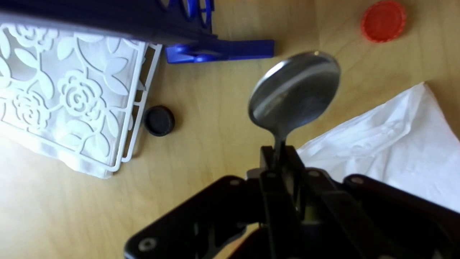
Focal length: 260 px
Operator: width of the black disc seen at (159, 121) (millimeters)?
Robot: 32 millimetres
Operator: Not the pixel distance, the real one: how far is the metal spoon seen at (294, 91) from the black disc seen at (159, 121) (millimeters)?
Robot: 170 millimetres
Operator: Estimate the distance between the camera and the white napkin. [millimeters]
Robot: 233 millimetres
